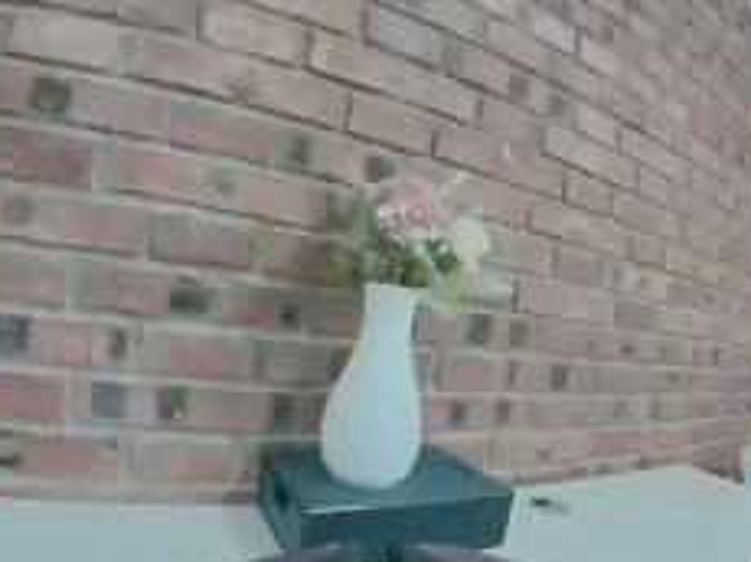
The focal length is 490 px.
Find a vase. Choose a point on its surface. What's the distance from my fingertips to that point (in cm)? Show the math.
Where the fingertips would meet: pixel (413, 533), depth ≈ 11.0 cm
Vase: pixel (373, 410), depth ≈ 48.4 cm
Forward = object depth - fingertip depth = 48.4 - 11.0 = 37.4 cm
Right of the fingertips ≈ -1.4 cm
Down from the fingertips ≈ 5.0 cm
Straight-line distance = sqrt(forward^2 + right^2 + down^2) = sqrt(37.4^2 + (-1.4)^2 + 5.0^2) = 37.8 cm
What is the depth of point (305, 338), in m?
0.57
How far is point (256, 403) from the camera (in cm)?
55.0
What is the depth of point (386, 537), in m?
0.45
